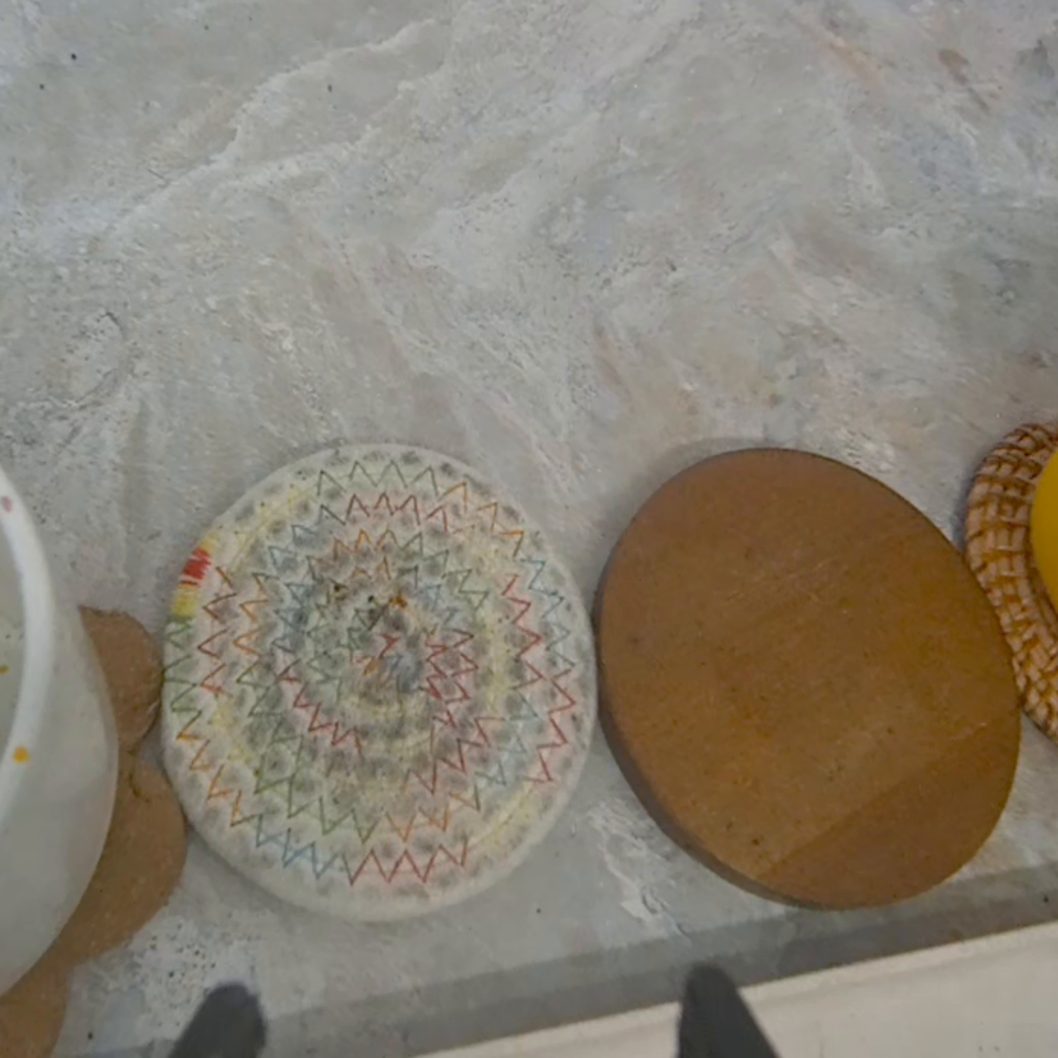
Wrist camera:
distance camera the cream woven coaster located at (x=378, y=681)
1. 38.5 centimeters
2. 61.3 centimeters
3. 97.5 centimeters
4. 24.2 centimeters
4.
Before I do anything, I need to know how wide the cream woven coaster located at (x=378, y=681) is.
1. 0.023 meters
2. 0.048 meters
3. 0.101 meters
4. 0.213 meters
3.
